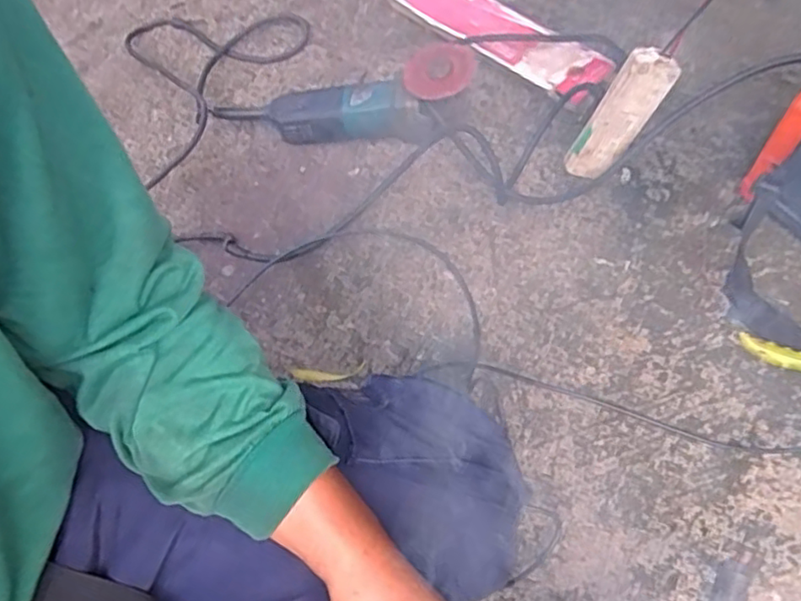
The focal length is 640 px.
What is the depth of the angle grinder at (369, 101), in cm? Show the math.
Edge pixels: (277, 132), (476, 62)
True span ≈ 26.6 cm
Span in the image = √((476 − 277)² + (132 − 62)²) = 211 px
Distance = focal length × true span / span in the image = 640 × 26.6 / 211 = 80.7 cm
